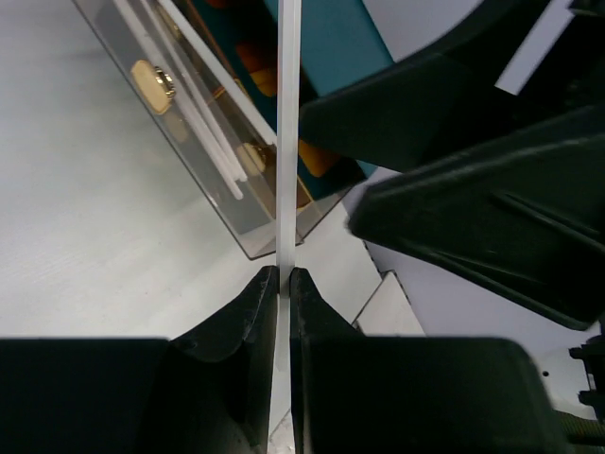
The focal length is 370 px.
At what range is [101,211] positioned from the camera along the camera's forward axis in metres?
0.41

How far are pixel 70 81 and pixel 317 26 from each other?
29.0 cm

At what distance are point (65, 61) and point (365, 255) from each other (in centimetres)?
58.6

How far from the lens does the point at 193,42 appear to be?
14.09 inches

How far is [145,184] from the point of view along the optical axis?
17.93 inches

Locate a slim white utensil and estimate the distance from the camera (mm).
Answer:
(288, 142), 114 mm

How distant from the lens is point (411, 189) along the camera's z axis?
85mm

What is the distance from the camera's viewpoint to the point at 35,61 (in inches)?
15.84

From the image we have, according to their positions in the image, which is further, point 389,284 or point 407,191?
point 389,284

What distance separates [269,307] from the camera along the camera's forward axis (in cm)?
11.6

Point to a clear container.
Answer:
(189, 142)

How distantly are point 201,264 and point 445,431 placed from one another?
47.5 centimetres

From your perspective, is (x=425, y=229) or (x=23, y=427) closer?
(x=23, y=427)

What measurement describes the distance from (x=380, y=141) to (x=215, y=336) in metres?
0.11

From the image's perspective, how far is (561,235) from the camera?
0.10m

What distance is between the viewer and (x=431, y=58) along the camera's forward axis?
13.8 centimetres

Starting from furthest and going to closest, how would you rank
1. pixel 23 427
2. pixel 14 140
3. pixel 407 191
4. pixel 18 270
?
pixel 14 140, pixel 18 270, pixel 407 191, pixel 23 427

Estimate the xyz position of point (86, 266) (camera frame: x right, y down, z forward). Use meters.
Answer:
(-0.222, 0.035, 0.383)

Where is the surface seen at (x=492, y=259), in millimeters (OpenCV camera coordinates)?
(53, 7, 102)
